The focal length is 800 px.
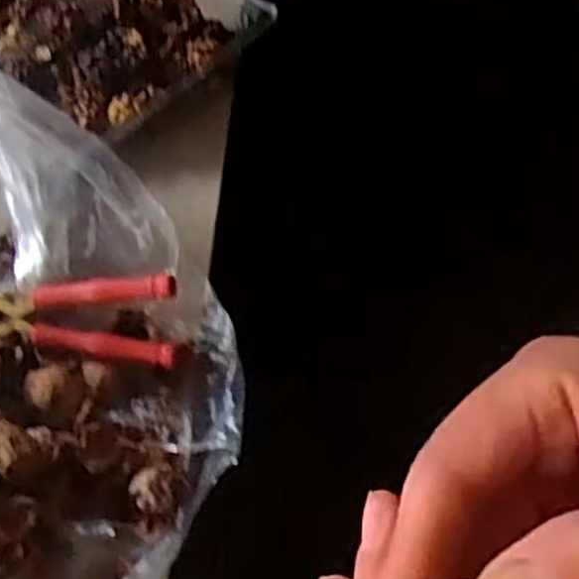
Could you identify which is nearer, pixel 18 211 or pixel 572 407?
pixel 572 407

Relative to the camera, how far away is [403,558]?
0.631ft

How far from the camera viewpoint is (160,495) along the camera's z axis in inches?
15.17

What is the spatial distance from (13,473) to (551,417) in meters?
0.259

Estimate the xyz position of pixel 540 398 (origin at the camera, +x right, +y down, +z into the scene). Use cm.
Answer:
(6.2, 2.7, 20.6)

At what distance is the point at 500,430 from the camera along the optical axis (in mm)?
204

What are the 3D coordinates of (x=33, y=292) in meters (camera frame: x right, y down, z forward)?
(-0.138, 0.002, 0.422)

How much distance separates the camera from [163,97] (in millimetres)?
483

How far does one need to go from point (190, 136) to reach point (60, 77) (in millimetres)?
92

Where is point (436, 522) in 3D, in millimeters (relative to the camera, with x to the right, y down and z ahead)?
(34, 54, 194)

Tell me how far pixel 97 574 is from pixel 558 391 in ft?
0.810

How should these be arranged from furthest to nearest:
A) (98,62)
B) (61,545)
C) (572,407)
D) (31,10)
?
1. (31,10)
2. (98,62)
3. (61,545)
4. (572,407)

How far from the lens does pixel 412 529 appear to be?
195 millimetres

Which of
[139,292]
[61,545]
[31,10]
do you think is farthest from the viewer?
[31,10]

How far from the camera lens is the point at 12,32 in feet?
1.720

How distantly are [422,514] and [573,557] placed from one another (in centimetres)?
3.9

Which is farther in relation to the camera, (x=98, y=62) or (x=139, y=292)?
(x=98, y=62)

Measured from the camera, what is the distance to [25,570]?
1.168 ft

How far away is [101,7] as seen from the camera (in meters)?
0.524

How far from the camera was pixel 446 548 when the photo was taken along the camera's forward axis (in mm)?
192

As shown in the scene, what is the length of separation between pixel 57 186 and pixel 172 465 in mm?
170

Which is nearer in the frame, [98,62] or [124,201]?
[124,201]

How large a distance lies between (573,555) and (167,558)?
243 mm
